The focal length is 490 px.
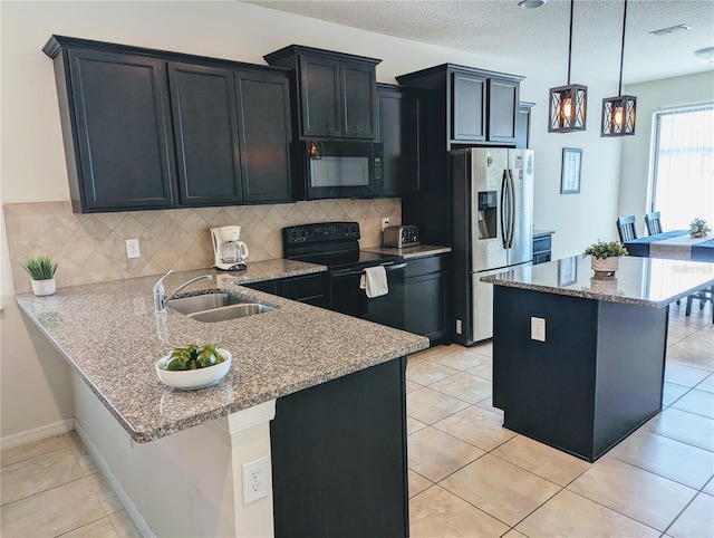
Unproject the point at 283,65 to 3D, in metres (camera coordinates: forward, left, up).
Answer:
(3.48, 0.52, 1.44)

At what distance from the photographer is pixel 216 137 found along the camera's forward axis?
3137mm

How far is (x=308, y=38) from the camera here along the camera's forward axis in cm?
390

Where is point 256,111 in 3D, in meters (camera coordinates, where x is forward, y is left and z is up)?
(3.28, 0.67, 1.05)

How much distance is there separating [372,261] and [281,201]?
0.82 metres

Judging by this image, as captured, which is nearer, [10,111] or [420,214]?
[10,111]

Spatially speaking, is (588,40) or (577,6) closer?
(577,6)

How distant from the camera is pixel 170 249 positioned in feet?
10.9

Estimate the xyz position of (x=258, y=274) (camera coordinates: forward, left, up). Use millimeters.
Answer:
(3172, 638, -32)

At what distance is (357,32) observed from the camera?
13.8 feet

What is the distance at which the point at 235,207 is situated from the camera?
11.6 feet

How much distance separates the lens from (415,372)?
383 centimetres

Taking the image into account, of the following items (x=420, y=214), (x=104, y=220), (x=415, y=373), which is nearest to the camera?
(x=104, y=220)

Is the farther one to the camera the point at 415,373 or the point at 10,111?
the point at 415,373

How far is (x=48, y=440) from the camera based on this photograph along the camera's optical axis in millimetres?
3006

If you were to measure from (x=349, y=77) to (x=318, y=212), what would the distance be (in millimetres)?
1078

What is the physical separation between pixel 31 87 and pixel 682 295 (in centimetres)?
362

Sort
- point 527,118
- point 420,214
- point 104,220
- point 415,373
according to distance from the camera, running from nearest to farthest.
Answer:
point 104,220
point 415,373
point 420,214
point 527,118

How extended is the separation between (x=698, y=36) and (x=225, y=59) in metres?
4.48

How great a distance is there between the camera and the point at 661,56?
5500mm

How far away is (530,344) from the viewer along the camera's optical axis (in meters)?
2.76

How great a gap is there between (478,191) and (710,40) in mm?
3052

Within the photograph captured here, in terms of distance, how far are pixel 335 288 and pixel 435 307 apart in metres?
1.18
